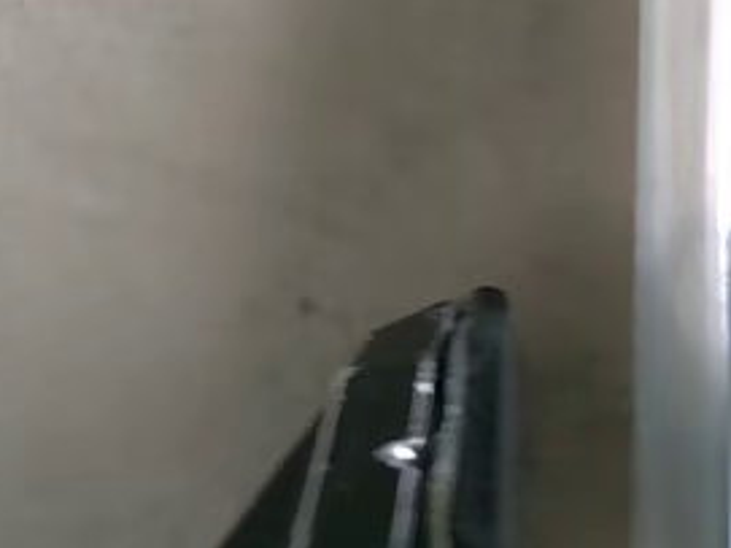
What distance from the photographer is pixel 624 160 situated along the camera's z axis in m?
0.108

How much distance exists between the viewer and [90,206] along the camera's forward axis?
10.8 centimetres

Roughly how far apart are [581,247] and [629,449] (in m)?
0.021

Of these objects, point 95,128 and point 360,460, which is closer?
point 360,460

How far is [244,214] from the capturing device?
10.7 centimetres

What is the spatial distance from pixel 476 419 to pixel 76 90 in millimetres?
58

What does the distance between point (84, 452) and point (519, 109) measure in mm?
53

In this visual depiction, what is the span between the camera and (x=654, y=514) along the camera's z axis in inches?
3.72

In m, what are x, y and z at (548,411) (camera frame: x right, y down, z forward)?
(0.018, 0.013, 0.103)

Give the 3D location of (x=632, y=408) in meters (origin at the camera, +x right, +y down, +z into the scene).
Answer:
(0.026, 0.013, 0.103)

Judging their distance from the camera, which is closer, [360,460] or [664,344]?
[360,460]

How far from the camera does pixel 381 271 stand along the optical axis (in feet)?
0.347

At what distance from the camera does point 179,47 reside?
0.112 metres

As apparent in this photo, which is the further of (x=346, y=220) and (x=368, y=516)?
(x=346, y=220)

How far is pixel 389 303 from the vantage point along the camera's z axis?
0.105 metres

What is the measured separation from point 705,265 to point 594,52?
0.034m

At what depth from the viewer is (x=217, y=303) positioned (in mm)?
105

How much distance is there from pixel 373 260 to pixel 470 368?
0.028 metres

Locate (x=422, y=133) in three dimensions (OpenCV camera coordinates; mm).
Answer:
(6, -14, 109)

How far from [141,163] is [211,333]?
19 mm

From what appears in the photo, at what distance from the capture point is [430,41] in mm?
111
